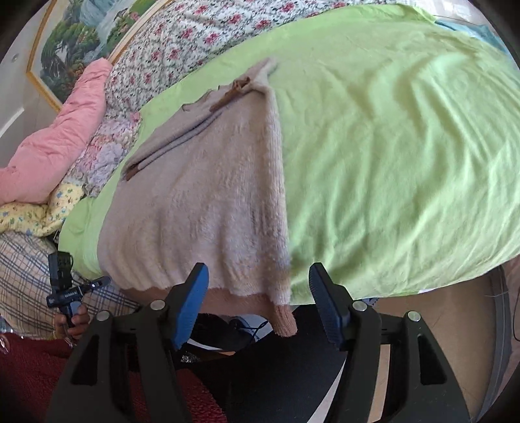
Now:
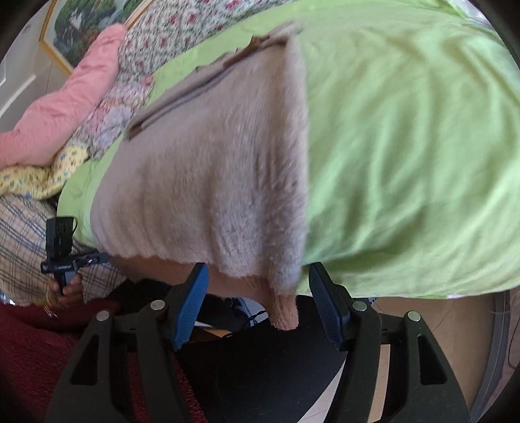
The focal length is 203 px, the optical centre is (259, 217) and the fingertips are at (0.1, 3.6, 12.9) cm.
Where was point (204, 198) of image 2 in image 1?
[217, 242]
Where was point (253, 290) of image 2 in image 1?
[256, 305]
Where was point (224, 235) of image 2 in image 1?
[234, 266]
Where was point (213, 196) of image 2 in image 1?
[224, 240]
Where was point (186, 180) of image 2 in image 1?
[201, 229]
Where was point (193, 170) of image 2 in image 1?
[206, 221]
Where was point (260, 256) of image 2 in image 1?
[261, 279]
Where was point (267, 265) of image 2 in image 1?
[266, 284]
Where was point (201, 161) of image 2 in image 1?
[211, 215]
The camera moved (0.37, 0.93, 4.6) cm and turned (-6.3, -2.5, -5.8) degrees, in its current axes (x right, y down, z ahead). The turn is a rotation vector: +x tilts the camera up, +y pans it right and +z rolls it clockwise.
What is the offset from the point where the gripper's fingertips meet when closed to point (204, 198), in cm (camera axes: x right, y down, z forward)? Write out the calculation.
Same point in image 1: (217, 242)
Lens distortion: small
Corrected for the turn = (217, 242) rotated by (6.3, 2.5, 5.8) degrees = (225, 216)
Disparity in x = 225 - 204 = 21 px
Pixels from centre = 225 - 259 = -34 px
Depth = (focal length * move right - pixels from centre * move ahead) / disparity = (203 * 0.37 - (-34) * 4.6) / 21 = (75.11 - (-156.4)) / 21 = 231.51 / 21 = 11.0 cm
Right of the camera = (x - centre x) * depth / focal length = (204 - 259) * 11.0 / 203 = -3.0 cm
Down from the camera = (y - centre y) * depth / focal length = (198 - 217) * 11.0 / 203 = -1.0 cm
Offset = (right, down, depth) - fingertips = (-3.0, -1.0, 11.0) - (0.1, 3.6, 12.9) = (-3.1, -4.6, -1.9) cm
Would the fingertips close on that exact spot? no
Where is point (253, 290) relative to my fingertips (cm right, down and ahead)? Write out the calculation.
Same point in image 1: (256, 305)
Lens distortion: too large to triangulate
Depth: about 12.9 cm
Right of the camera: about -0.4 cm
Down from the camera: about 4.9 cm
Offset = (right, down, depth) - fingertips = (-0.4, 4.9, 12.9) - (0.1, 3.6, 12.9) = (-0.5, 1.3, 0.0) cm
Would the fingertips close on that exact spot? maybe
